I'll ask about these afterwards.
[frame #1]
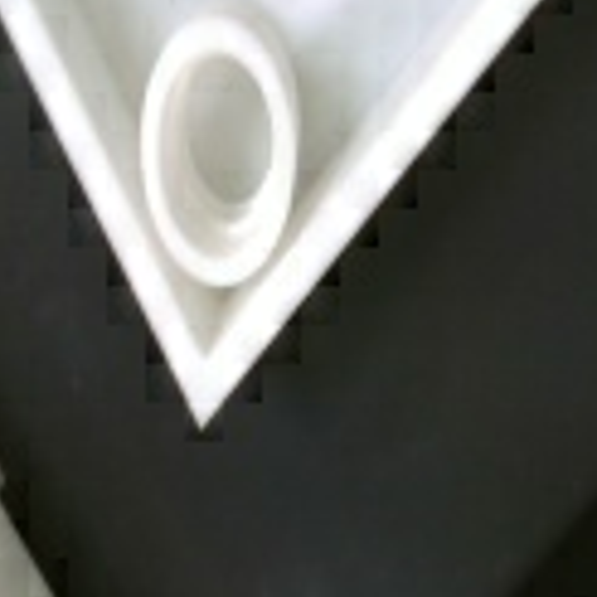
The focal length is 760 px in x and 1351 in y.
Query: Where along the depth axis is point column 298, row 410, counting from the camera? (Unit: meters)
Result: 0.204 metres.
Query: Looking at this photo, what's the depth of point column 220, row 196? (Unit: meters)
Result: 0.193 metres.
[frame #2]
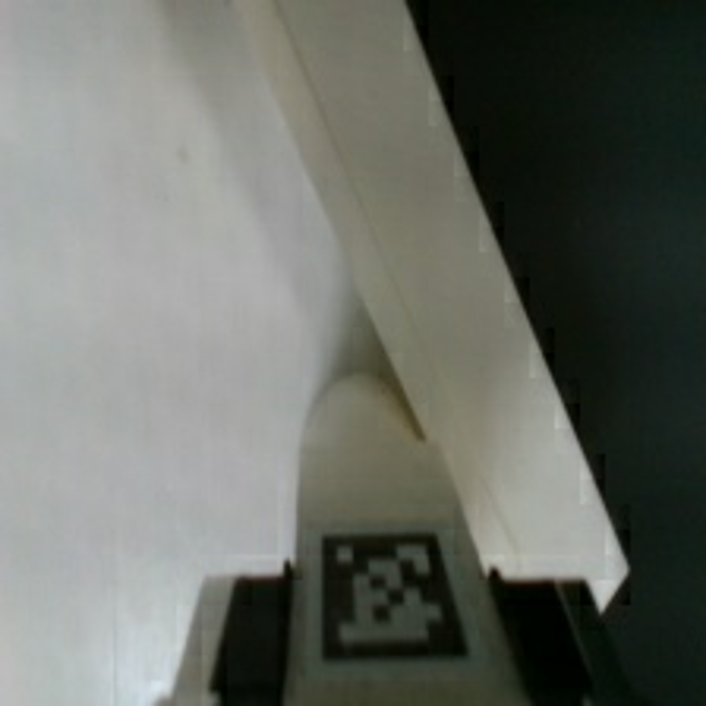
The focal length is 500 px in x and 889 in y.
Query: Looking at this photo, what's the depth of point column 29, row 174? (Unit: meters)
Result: 0.123 metres.
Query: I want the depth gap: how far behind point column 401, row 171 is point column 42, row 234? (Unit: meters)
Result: 0.021 metres.
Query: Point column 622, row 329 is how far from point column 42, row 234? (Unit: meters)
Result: 0.157 metres.
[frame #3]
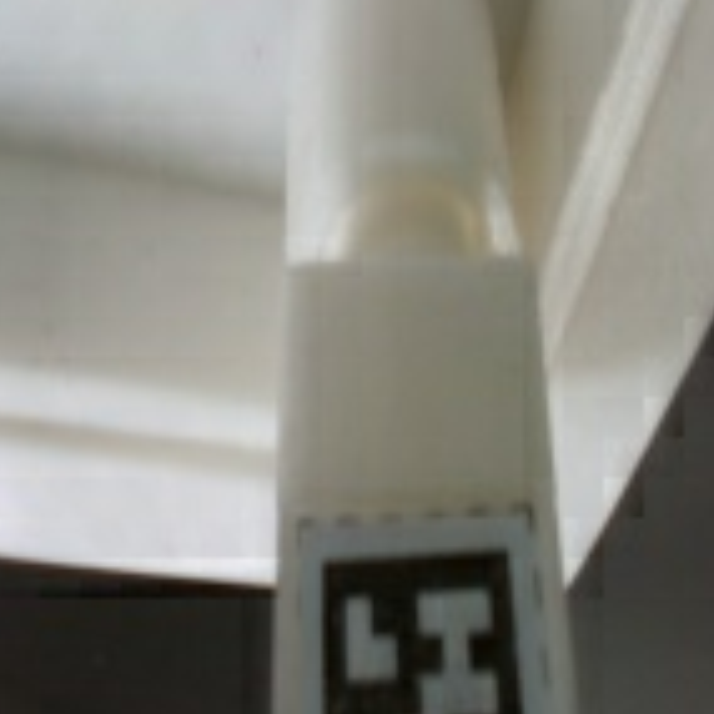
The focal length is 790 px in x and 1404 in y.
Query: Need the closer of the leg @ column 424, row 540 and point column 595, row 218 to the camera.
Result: The leg @ column 424, row 540.
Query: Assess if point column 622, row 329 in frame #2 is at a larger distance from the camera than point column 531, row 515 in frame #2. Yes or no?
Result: Yes.
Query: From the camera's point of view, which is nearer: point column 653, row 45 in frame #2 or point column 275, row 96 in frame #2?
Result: Point column 275, row 96 in frame #2.
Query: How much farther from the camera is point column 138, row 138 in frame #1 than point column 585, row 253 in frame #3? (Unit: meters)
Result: 0.079 metres.
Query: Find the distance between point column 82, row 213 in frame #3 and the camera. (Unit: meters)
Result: 0.135 metres.
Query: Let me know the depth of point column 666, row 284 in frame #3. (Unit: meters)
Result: 0.115 metres.
